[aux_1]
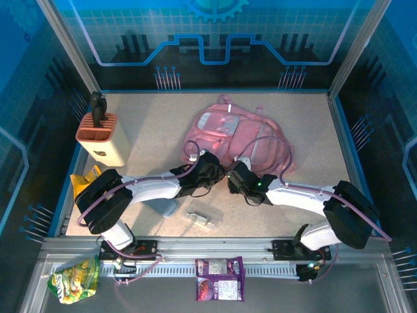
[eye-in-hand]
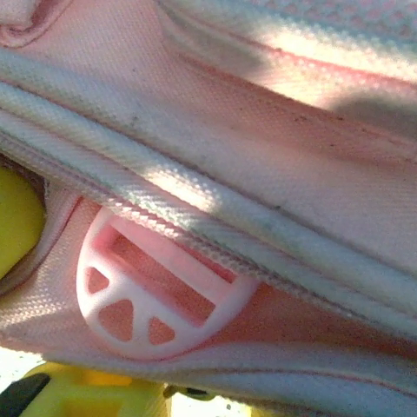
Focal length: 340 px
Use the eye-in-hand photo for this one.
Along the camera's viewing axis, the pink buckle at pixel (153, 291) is 72 millimeters out.
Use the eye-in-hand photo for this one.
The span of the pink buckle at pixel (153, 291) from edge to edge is 33 millimeters.
